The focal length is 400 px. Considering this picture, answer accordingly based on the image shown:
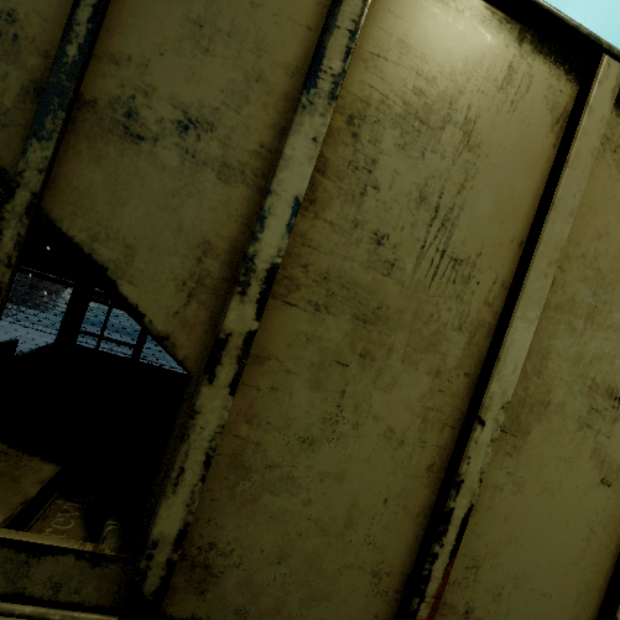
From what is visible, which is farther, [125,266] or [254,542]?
[254,542]

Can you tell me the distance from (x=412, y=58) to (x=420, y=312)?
1.04m

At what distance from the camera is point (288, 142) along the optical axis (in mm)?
1463

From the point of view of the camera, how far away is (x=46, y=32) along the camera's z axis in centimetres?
138

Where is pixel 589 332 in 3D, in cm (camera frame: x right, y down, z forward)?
(136, 11, 184)

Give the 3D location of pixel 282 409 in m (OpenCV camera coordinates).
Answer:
(-0.11, 0.40, 1.61)

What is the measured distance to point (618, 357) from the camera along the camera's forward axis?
188 cm

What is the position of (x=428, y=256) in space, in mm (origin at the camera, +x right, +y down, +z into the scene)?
(513, -228, 1673)

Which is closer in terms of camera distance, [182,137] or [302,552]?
[182,137]

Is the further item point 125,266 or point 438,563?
point 438,563

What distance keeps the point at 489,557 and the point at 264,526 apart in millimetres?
1108

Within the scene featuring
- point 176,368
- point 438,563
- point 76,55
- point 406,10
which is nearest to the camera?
point 76,55

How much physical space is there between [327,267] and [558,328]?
116 centimetres

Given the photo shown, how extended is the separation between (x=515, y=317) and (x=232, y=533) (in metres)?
1.49

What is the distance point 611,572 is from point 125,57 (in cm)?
322

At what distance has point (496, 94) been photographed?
1673mm

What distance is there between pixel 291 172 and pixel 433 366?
3.30 ft

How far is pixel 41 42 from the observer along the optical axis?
54.5 inches

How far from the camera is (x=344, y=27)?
1467 millimetres

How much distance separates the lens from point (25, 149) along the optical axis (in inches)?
53.6

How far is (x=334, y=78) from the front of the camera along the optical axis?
1.47m

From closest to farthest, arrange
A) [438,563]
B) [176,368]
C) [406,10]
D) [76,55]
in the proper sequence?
[76,55], [406,10], [438,563], [176,368]

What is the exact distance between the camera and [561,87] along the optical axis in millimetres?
1723
